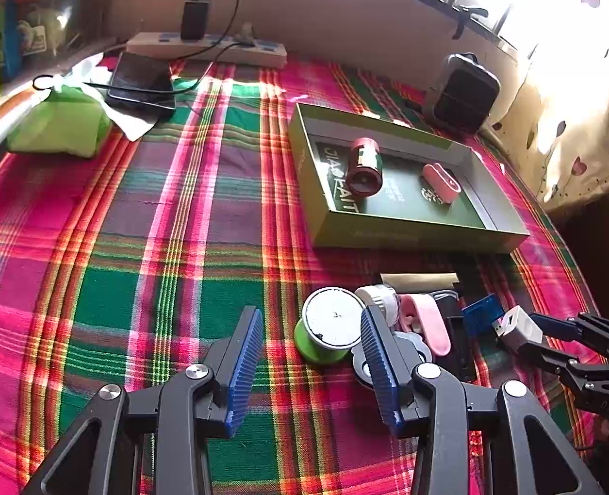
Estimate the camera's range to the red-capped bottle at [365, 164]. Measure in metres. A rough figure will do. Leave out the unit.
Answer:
0.23
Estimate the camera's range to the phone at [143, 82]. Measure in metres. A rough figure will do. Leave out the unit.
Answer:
0.25
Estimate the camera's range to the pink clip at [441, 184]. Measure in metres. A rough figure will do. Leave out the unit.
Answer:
0.29
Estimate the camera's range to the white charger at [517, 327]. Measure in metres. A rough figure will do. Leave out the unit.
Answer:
0.19
